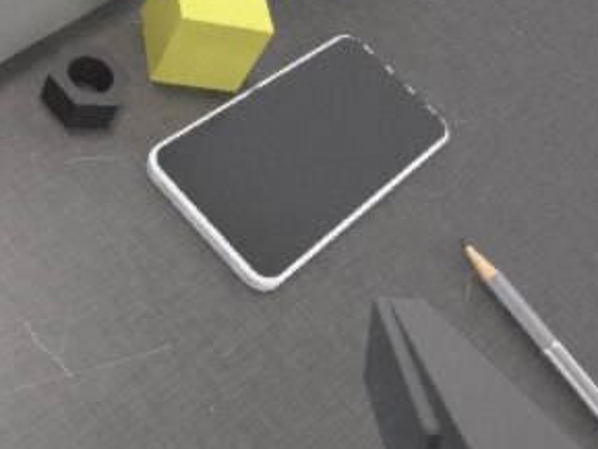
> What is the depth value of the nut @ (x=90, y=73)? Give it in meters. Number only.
0.362
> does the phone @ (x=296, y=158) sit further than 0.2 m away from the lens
Yes
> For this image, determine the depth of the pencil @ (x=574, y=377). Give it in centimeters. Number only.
39.7
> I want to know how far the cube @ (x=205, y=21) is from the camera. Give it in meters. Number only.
0.358
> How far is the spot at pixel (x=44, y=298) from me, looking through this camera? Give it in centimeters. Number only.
30.7
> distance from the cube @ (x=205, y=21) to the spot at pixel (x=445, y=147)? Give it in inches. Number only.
6.1
